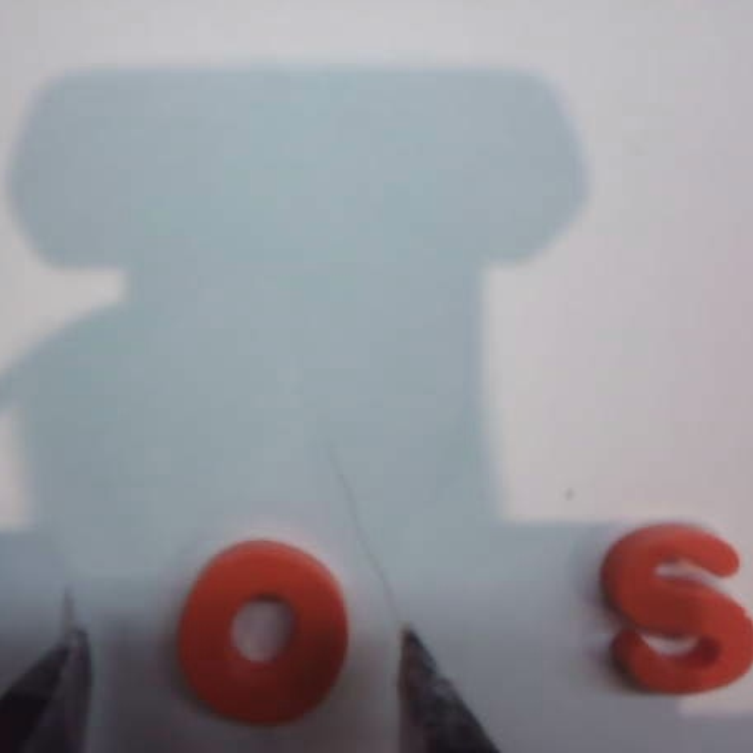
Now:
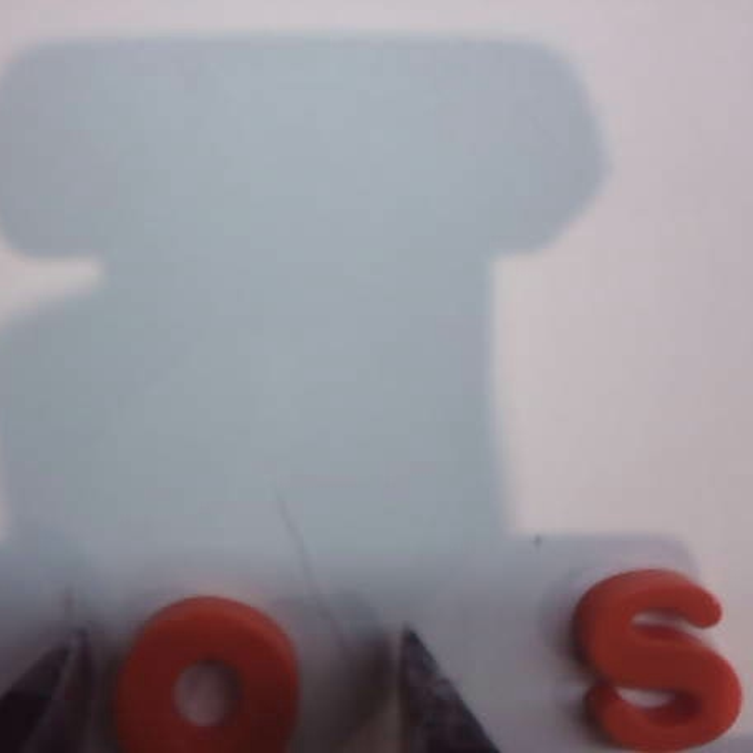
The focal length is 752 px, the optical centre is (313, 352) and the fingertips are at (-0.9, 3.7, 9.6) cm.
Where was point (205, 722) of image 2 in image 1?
[260, 657]
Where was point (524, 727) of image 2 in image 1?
[554, 674]
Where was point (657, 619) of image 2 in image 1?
[680, 569]
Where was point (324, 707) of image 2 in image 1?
[371, 642]
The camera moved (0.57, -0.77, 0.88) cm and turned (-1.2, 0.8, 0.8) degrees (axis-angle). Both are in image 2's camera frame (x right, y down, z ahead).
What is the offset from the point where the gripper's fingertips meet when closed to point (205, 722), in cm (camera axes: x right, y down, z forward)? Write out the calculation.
Match in image 1: (260, 657)
Lens distortion: small
Corrected for the turn = (260, 657) rotated by (1.2, -0.8, -0.8) degrees = (254, 640)
Disparity in y = 640 - 722 = -82 px
Pixels from centre = 640 - 352 = 288 px
Depth = (focal length * move down - pixels from centre * move ahead) / disparity = (752 * (-0.77) - 288 * 0.88) / (-82) = (-579.04 - 253.44) / (-82) = -832.48 / (-82) = 10.2 cm
Right of the camera = (x - centre x) * depth / focal length = (205 - 313) * 10.2 / 752 = -1.5 cm
Down from the camera = (y - centre y) * depth / focal length = (722 - 352) * 10.2 / 752 = 5.0 cm
From the fingertips = (right, down, depth) - fingertips = (-1.5, 5.0, 10.2) - (-0.9, 3.7, 9.6) = (-0.6, 1.3, 0.6) cm
Would closing now pinch that exact spot? maybe
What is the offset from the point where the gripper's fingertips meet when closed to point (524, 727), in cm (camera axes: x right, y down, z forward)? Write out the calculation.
Match in image 1: (554, 674)
Lens distortion: small
Corrected for the turn = (554, 674) rotated by (1.2, -0.8, -0.8) degrees = (545, 651)
Disparity in y = 651 - 727 = -76 px
Pixels from centre = 651 - 352 = 299 px
Depth = (focal length * move down - pixels from centre * move ahead) / disparity = (752 * (-0.77) - 299 * 0.88) / (-76) = (-579.04 - 263.12) / (-76) = -842.16 / (-76) = 11.1 cm
Right of the camera = (x - centre x) * depth / focal length = (524 - 313) * 11.1 / 752 = 3.1 cm
Down from the camera = (y - centre y) * depth / focal length = (727 - 352) * 11.1 / 752 = 5.5 cm
From the fingertips = (right, down, depth) - fingertips = (3.1, 5.5, 11.1) - (-0.9, 3.7, 9.6) = (4.0, 1.8, 1.5) cm
Would closing now pinch that exact spot? no
